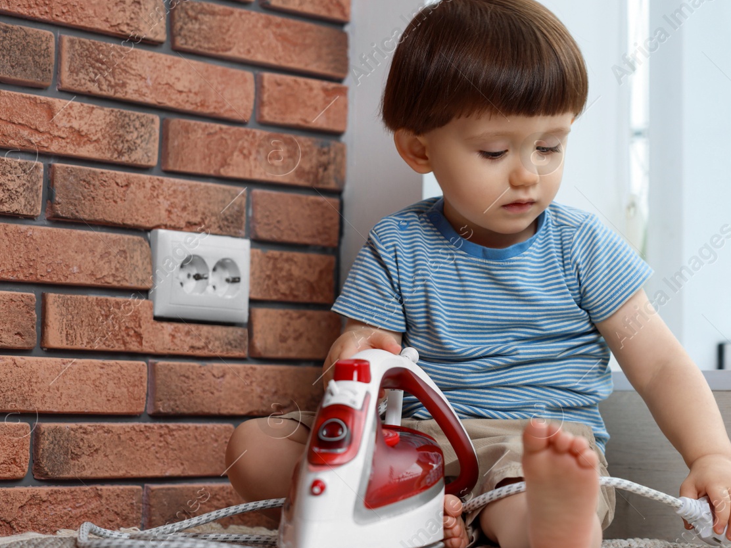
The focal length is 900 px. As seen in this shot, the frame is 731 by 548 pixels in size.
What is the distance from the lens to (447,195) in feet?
3.61

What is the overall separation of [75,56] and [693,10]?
2.99ft

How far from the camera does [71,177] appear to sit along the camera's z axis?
3.84 feet

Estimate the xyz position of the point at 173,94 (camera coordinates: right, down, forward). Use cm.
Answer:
(-26, -25, 125)

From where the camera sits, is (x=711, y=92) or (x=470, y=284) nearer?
(x=470, y=284)

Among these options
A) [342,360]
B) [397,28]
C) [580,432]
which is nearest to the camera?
[342,360]

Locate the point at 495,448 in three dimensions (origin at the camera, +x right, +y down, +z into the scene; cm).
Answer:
(14, 19, 99)

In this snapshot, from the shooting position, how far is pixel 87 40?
1196 millimetres

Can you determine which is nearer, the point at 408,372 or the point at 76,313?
the point at 408,372

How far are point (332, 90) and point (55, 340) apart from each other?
0.55 meters

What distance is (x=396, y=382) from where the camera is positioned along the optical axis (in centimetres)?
88

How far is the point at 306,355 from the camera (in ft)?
4.34

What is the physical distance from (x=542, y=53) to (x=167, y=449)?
2.30ft

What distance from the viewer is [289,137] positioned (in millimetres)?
1342

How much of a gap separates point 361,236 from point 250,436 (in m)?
0.42

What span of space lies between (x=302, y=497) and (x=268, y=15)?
2.68 feet

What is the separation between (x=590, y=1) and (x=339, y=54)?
1.29 ft

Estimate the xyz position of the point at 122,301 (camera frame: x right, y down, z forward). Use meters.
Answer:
(-0.32, 0.04, 1.19)

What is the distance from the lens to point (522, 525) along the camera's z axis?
2.73 feet

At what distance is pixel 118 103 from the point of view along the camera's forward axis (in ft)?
4.01

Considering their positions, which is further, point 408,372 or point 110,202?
point 110,202

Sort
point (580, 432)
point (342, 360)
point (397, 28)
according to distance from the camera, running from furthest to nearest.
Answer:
point (397, 28) → point (580, 432) → point (342, 360)

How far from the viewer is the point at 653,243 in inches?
54.3
